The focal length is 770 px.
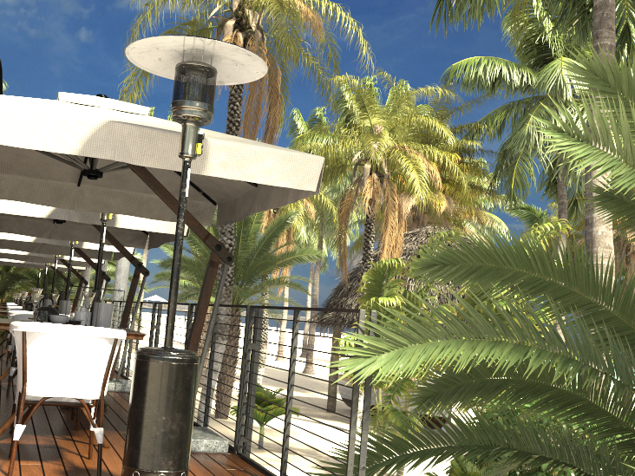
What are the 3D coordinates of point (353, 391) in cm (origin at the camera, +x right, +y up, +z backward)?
(16, -71, -355)

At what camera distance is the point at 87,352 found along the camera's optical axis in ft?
12.9

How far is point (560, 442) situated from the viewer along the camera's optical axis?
4.13 meters

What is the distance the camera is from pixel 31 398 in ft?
14.2

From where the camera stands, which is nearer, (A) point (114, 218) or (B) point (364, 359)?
(B) point (364, 359)

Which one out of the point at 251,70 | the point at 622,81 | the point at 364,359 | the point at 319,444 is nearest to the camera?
the point at 364,359

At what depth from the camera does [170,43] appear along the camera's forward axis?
361 centimetres

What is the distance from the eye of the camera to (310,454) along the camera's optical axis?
16.2m

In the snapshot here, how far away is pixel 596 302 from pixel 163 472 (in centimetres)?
264

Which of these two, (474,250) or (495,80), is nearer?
(474,250)

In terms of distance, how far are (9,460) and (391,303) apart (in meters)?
8.66

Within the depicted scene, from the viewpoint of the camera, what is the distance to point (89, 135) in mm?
3978

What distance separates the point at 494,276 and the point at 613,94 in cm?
124

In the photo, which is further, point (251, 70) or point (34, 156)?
point (34, 156)

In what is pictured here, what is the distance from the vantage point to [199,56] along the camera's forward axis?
12.6 ft

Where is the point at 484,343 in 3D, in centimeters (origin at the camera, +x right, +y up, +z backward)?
(76, -49, -358)

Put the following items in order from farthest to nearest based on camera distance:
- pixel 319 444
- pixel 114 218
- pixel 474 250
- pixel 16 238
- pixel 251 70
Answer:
pixel 319 444, pixel 16 238, pixel 114 218, pixel 474 250, pixel 251 70

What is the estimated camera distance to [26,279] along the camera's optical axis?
31845mm

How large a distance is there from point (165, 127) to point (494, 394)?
272 centimetres

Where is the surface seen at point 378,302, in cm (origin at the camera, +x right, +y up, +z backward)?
(98, -104, -1254)

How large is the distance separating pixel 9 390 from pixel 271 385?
1072 inches

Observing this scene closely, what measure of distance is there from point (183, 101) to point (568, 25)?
1185 centimetres

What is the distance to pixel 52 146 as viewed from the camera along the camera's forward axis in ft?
12.8
